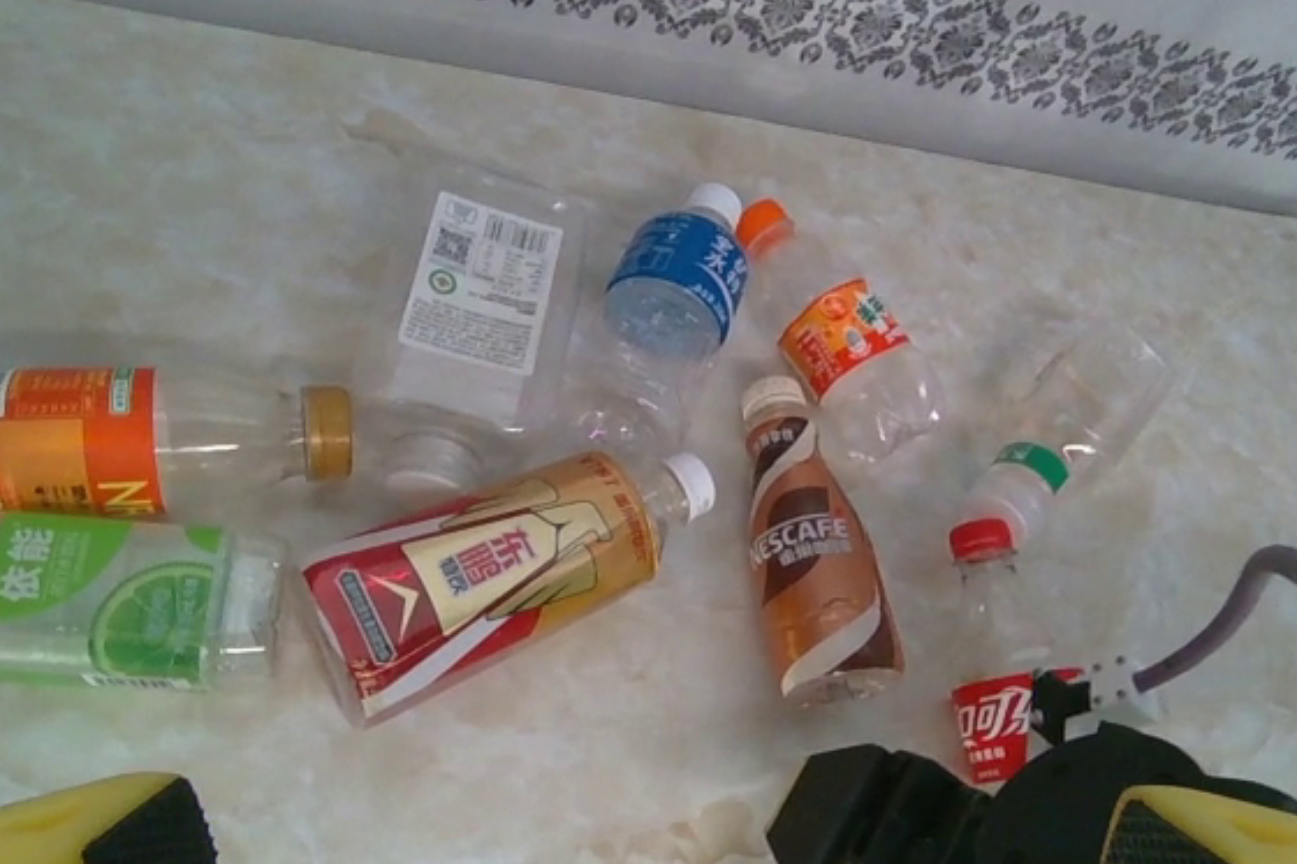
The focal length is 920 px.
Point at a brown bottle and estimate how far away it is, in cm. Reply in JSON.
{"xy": [825, 608], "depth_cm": 39.6}
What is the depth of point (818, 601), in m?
0.398
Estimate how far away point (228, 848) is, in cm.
34.5
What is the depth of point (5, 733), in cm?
33.7
